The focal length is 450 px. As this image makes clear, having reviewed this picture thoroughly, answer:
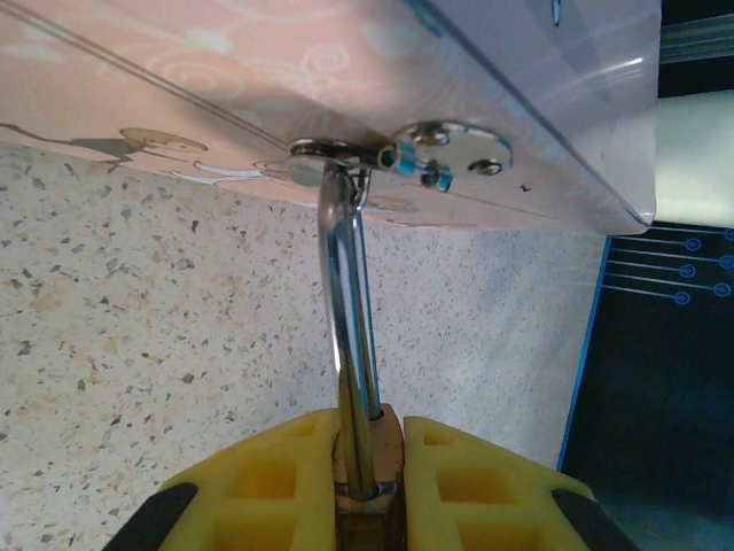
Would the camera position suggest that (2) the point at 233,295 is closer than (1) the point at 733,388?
Yes

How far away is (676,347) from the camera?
57.1cm

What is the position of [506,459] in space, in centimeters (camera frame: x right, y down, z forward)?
(2.2, 2.9, 7.0)

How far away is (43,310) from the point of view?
108mm

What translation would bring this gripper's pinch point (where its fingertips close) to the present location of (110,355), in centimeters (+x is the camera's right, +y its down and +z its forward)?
(-7.2, -1.2, 2.9)

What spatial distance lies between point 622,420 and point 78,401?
0.649m

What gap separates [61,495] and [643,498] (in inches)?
25.71

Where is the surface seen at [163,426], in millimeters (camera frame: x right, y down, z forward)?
(-63, 47, 137)

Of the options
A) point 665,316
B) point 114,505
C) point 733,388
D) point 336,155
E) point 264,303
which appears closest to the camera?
point 336,155

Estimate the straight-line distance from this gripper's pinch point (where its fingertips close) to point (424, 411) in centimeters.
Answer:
18.2

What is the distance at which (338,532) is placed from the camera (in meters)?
0.068

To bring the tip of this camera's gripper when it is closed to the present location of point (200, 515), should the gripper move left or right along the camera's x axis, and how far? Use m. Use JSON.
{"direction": "left", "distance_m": 0.023}

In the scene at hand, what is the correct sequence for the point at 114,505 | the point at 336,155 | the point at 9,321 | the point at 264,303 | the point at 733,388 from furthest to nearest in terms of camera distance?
the point at 733,388, the point at 264,303, the point at 114,505, the point at 9,321, the point at 336,155

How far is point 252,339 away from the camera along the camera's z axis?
15.9 cm

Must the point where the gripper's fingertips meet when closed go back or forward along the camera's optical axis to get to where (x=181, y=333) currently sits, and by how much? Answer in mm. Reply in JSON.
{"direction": "forward", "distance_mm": 44}

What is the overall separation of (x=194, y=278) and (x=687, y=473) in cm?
64.3

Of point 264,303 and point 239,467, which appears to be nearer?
point 239,467

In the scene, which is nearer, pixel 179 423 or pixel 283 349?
pixel 179 423

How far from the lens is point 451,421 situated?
0.297m

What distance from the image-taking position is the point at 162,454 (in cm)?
13.8

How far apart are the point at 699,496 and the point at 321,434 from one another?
2.118 feet

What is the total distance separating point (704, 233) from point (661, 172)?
214 millimetres

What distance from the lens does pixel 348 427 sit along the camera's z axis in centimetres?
7.2

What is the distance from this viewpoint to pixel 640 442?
1.874ft

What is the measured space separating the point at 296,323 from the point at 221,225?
5.0 centimetres

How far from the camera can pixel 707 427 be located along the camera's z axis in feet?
1.758

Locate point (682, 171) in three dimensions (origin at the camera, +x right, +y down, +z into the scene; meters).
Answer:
(0.304, -0.099, 0.425)
